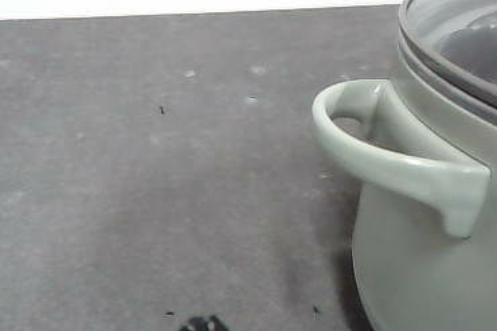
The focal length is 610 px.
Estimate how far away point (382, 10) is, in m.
0.720
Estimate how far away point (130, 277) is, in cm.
32.8
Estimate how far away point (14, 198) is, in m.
0.397
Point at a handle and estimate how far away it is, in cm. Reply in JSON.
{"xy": [442, 178], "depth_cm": 17.8}
